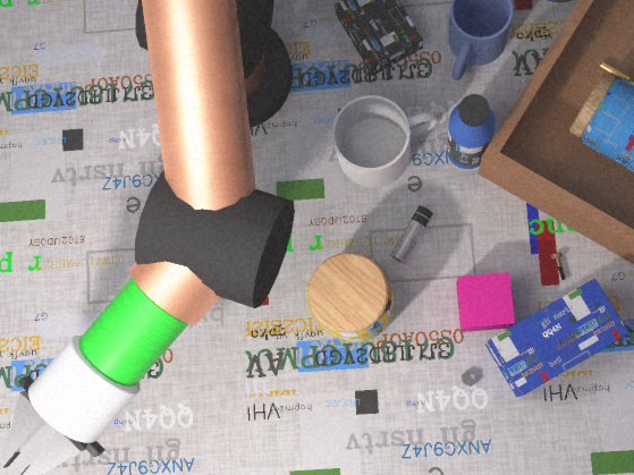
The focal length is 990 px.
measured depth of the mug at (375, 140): 1.126 meters
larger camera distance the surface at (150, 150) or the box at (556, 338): The surface at (150, 150)
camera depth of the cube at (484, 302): 1.029 meters
